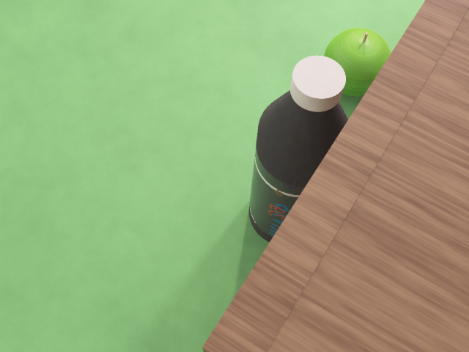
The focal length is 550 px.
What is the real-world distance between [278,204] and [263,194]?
0.014m

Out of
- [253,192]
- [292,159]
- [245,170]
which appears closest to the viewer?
[292,159]

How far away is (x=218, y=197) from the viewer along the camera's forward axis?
48.5 centimetres

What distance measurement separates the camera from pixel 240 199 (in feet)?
1.589

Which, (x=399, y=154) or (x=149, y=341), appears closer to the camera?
(x=399, y=154)

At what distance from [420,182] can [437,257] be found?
0.093ft

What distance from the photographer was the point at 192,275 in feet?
1.483

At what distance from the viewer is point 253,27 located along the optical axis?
57.5 centimetres

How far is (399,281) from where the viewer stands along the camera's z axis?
0.184 m

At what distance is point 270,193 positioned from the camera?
0.389 metres

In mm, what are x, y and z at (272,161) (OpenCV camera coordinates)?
(24, -9, 351)

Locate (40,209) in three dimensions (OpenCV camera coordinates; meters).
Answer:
(-0.169, 0.029, 0.476)

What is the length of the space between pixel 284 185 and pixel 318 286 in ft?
0.612

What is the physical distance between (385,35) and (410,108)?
387 millimetres

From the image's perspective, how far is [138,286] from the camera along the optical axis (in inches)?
17.59

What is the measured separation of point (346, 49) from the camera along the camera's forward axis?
0.494 meters

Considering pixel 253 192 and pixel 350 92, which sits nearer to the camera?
pixel 253 192

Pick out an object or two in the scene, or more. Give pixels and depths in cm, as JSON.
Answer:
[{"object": "bottle", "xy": [294, 140], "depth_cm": 33.3}]
